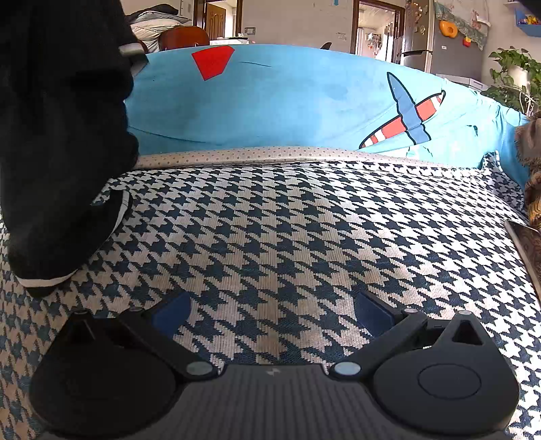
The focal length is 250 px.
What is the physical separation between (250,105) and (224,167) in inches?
3.83

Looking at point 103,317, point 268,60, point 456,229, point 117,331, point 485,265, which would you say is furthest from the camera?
point 268,60

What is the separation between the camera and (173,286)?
151mm

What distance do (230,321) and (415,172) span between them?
0.320 metres

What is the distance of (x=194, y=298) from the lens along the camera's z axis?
146 millimetres

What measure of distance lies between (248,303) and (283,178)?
6.37 inches

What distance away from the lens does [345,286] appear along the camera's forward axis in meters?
0.155

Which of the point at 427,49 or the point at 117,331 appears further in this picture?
the point at 427,49

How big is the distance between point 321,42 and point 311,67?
370.1 centimetres

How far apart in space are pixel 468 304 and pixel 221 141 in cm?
32.9

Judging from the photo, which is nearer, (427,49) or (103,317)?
(103,317)

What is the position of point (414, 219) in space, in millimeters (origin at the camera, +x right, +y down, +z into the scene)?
(136, -15, 216)

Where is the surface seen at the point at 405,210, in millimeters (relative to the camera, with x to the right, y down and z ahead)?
(134, -26, 229)

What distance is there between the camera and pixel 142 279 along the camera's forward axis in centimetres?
15.2

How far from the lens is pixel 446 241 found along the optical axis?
19.1 cm

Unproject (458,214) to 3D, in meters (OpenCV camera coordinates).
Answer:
(0.209, -0.023, 0.228)

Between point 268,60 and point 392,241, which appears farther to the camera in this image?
point 268,60

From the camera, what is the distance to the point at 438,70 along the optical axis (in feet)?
4.272

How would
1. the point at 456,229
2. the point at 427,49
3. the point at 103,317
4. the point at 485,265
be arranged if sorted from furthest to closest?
the point at 427,49
the point at 456,229
the point at 485,265
the point at 103,317

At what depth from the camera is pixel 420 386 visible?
0.136ft

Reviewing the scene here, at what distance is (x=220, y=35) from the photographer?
2899mm

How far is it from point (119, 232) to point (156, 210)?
0.041 metres

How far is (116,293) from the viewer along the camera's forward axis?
14.1 centimetres
